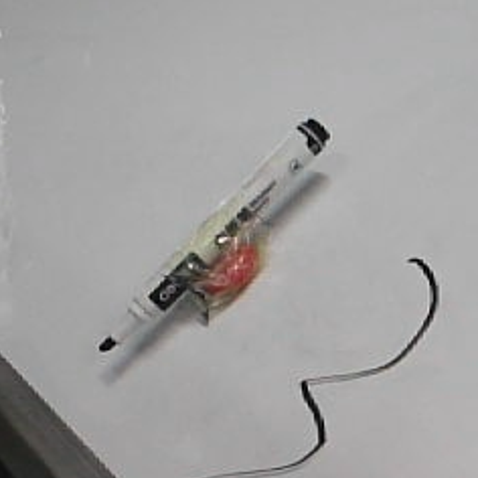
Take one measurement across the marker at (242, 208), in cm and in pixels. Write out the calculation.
Physical size: about 13.5 cm
Endpoints: (104, 350), (322, 128)
Size in pixels = sqrt((322 - 104)^2 + (350 - 128)^2) = 311 px
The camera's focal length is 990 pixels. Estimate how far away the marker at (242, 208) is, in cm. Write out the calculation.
Distance = focal length * physical size / size in pixels = 990 * 13.5 / 311 = 43.0 cm
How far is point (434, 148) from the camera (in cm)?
43.4
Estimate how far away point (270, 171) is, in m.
0.434
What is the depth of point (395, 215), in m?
0.422
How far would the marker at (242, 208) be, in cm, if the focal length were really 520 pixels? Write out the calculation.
Distance = focal length * physical size / size in pixels = 520 * 13.5 / 311 = 22.6 cm
